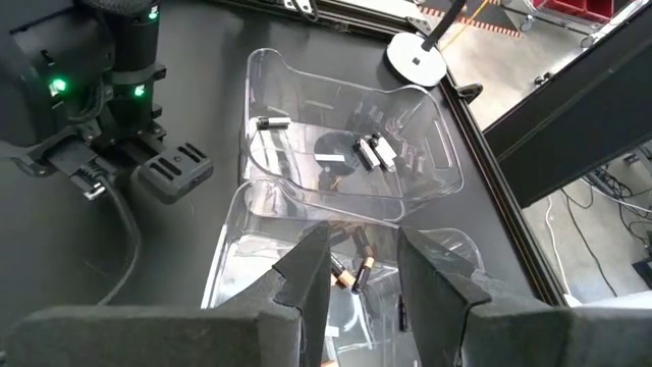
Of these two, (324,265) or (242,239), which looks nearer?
(324,265)

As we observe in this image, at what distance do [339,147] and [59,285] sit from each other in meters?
0.350

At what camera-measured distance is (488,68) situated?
100.58 inches

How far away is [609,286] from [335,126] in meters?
1.985

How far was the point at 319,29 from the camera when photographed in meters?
0.620

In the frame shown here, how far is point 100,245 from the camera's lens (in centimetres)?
31.3

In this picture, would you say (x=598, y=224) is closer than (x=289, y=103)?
No

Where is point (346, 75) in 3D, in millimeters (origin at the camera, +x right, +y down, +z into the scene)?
(27, -195, 579)

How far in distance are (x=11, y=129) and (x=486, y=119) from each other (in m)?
2.359

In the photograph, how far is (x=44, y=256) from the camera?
29.4 cm

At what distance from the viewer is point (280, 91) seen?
0.440 metres

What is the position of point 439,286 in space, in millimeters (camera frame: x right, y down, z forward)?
(22, 21, 67)

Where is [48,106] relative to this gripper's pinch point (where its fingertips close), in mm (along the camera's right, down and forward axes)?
(-170, -63, 73)

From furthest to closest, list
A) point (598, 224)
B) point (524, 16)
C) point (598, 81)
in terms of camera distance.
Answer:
point (524, 16)
point (598, 224)
point (598, 81)

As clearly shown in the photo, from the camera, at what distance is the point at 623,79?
1.046m

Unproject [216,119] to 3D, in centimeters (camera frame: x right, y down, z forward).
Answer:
(-15.3, -8.7, 43.2)

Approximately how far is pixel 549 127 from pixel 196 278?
137.4 centimetres

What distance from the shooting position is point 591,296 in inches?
63.51

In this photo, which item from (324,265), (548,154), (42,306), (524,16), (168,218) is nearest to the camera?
(324,265)

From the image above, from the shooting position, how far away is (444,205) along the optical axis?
1.659 feet

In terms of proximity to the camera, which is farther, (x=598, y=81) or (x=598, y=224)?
(x=598, y=224)

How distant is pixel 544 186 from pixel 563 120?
336 millimetres

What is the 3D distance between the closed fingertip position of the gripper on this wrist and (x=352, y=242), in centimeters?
27.2

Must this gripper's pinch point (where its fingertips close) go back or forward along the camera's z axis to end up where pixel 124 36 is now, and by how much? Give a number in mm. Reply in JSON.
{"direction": "forward", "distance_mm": 96}

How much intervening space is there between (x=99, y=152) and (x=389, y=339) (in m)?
0.341

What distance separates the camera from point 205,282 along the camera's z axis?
1.082 feet

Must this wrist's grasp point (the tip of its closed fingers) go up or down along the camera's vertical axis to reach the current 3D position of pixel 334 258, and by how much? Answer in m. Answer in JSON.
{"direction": "down", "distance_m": 0.064}
